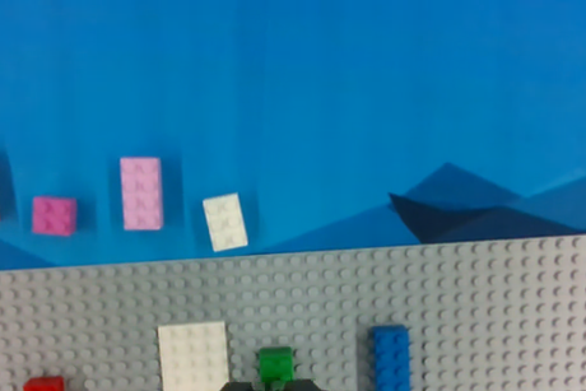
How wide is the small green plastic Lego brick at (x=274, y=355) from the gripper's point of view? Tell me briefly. The small green plastic Lego brick at (x=274, y=355): about 0.6 inches.
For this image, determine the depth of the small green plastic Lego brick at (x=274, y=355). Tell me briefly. 10.8 inches or so.
